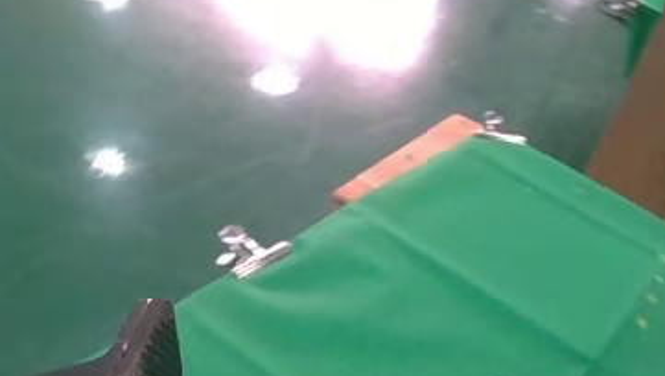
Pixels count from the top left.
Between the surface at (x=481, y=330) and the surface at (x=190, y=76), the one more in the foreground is the surface at (x=481, y=330).
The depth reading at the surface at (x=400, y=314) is 82.6cm.
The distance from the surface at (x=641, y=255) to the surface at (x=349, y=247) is 41.5cm.
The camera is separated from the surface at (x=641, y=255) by 103.9cm.
